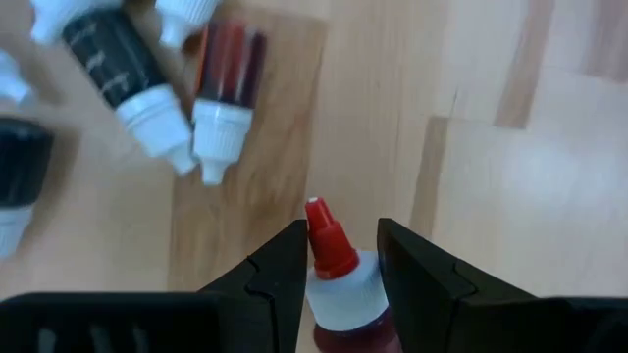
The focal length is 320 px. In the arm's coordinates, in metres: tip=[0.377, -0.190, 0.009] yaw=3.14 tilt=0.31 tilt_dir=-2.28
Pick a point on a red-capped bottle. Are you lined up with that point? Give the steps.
Red-capped bottle: pixel (334, 270)
Going straight down, the gripper lands at: (345, 234)
Gap right in the image ≈ -0.006 m
Gap up in the image ≈ -0.009 m
Image right, in the arm's axes = (cos(yaw), sin(yaw)) = (cos(3.14), sin(3.14)) = (-1.000, 0.002)
Image up, in the arm's axes = (-sin(yaw), cos(yaw)) = (-0.002, -1.000)
Move = gap right · image right + gap up · image up = -0.006 · (-1.000, 0.002) + (-0.009) · (-0.002, -1.000) = (0.006, 0.009) m
Goal = tip + move = (0.377, -0.190) + (0.006, 0.009) = (0.383, -0.181) m
Length of the move = √(0.006² + 0.009²) = 0.011 m
Lined up (within 0.02 m)? 0.011 < 0.02, so yes
